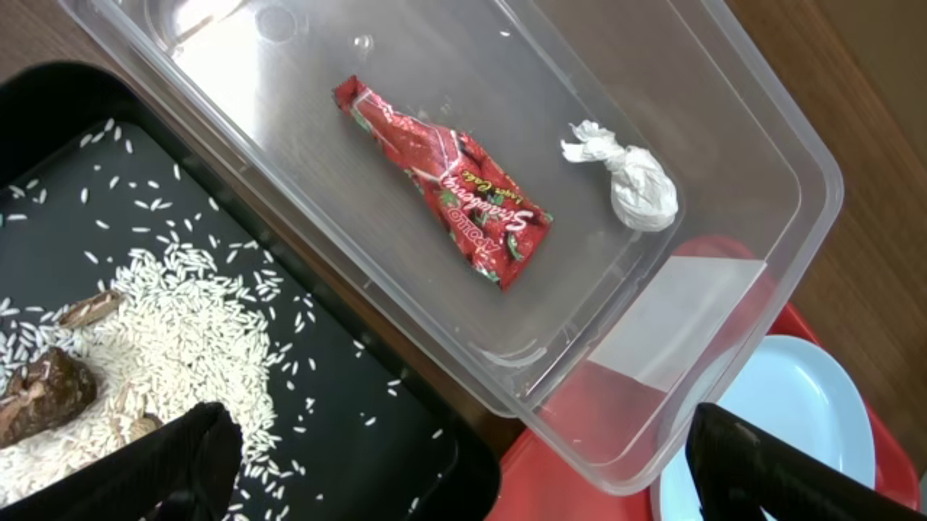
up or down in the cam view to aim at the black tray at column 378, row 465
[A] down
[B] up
[A]
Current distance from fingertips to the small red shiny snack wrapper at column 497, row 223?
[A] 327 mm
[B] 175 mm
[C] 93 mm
[B]
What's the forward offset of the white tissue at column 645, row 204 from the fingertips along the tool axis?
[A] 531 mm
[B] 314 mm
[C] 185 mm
[C]
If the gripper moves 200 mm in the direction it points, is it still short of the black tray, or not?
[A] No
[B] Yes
[A]
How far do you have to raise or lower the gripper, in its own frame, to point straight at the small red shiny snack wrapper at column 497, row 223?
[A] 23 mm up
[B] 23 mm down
[B]
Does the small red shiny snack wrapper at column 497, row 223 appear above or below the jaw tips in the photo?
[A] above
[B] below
[A]
